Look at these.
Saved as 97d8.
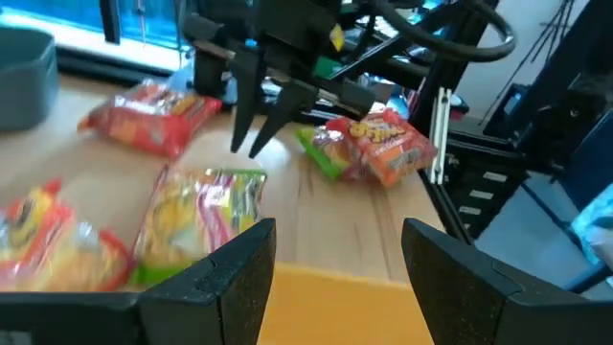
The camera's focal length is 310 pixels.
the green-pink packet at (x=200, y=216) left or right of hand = Left.
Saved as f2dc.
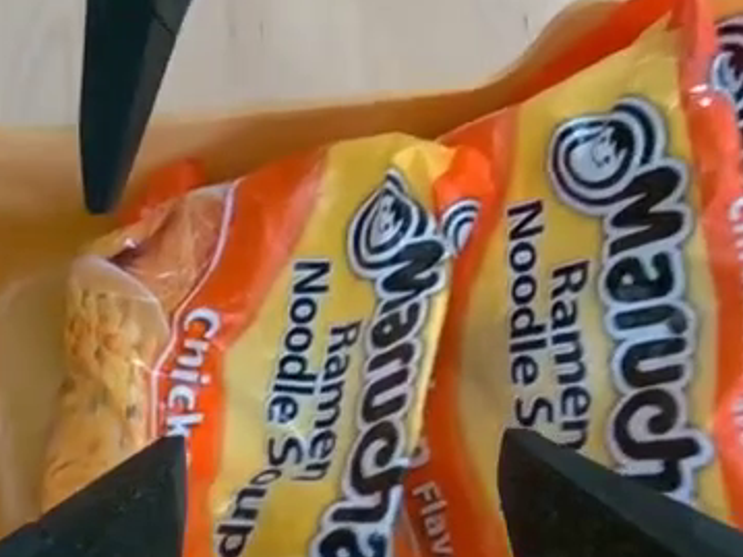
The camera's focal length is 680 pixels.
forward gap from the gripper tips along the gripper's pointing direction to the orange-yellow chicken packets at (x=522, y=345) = 20 millimeters.
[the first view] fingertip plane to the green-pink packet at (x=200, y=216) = 139 millimeters.
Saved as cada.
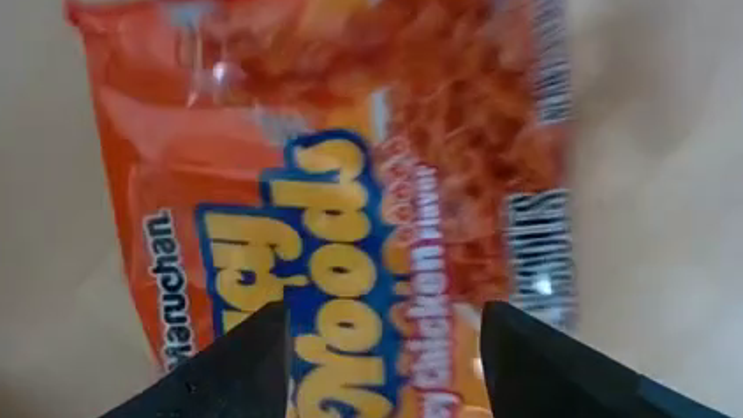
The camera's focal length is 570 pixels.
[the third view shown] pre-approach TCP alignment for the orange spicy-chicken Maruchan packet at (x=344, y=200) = Left by 7 millimeters / up by 16 millimeters.
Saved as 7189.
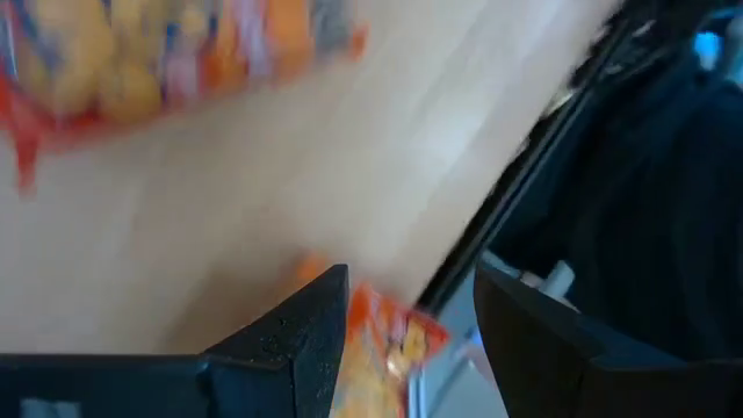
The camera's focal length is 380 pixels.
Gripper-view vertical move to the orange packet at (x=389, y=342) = Down.
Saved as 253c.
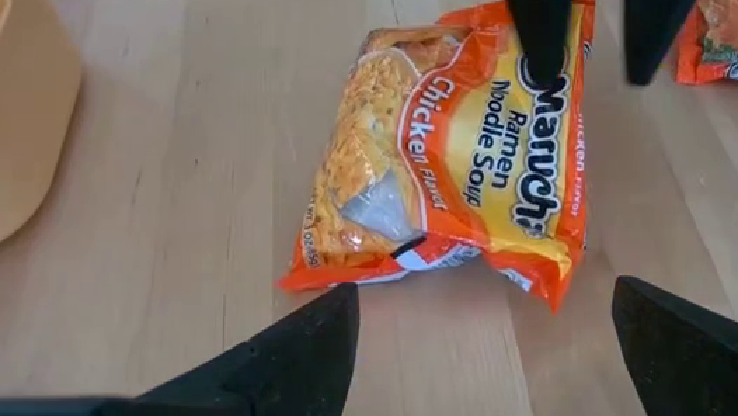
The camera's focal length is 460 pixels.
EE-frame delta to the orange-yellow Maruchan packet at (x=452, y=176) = Left by 5 millimeters / up by 15 millimeters / forward by 69 millimeters.
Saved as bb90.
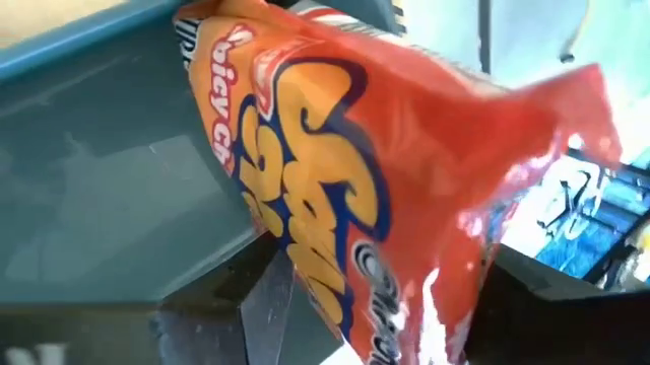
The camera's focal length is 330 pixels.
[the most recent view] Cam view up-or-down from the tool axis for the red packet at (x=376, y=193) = Up.
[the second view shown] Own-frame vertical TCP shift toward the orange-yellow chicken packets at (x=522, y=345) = Up.
